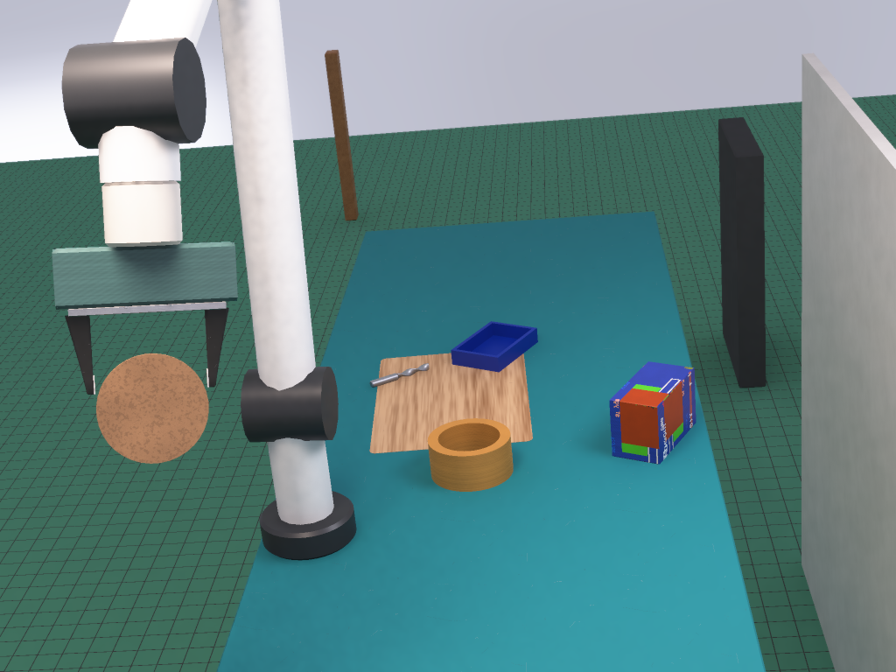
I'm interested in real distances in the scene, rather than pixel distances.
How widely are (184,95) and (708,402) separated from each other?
106.12 inches

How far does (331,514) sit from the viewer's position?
1.645 metres

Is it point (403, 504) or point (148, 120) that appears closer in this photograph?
point (148, 120)

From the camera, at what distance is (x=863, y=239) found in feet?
6.932

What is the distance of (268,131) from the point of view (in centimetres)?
150.2

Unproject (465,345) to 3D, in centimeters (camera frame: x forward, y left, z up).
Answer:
(210.4, -2.5, -1.3)

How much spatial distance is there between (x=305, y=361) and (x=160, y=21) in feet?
1.621

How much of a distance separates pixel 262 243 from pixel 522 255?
1023 millimetres

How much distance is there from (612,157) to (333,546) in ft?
14.263

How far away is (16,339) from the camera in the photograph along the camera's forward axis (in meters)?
4.520

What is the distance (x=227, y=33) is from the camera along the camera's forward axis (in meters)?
1.485

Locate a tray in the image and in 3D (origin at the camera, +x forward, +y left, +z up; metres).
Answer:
(494,346), at (2.129, -0.069, -0.016)

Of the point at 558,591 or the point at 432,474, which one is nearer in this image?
the point at 558,591

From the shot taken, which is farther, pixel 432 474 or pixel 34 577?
pixel 34 577

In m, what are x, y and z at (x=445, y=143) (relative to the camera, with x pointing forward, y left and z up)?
(6.217, 0.009, 0.825)

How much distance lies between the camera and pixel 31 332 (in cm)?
456.5

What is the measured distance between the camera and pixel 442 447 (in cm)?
174.5

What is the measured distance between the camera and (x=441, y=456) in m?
1.733
